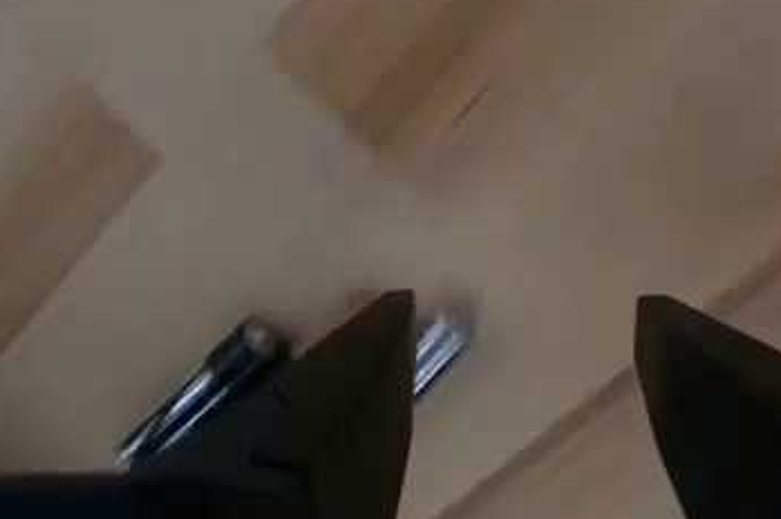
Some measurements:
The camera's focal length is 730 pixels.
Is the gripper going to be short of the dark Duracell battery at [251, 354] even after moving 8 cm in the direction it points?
No
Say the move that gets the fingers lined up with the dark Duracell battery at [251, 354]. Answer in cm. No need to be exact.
5 to the left and 3 down
